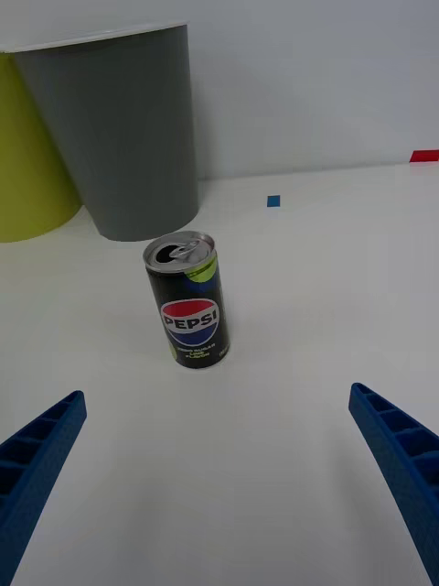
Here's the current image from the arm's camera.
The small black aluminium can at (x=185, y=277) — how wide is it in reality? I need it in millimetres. Probably around 47 mm.
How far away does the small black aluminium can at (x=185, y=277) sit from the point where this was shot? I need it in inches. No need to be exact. Approximately 9 in.
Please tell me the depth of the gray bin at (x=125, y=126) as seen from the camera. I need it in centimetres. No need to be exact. About 39 cm.
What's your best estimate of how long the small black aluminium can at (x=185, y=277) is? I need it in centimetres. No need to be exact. 11 cm, roughly.
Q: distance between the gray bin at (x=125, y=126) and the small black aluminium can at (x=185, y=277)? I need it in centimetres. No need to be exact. Somewhere around 24 cm.
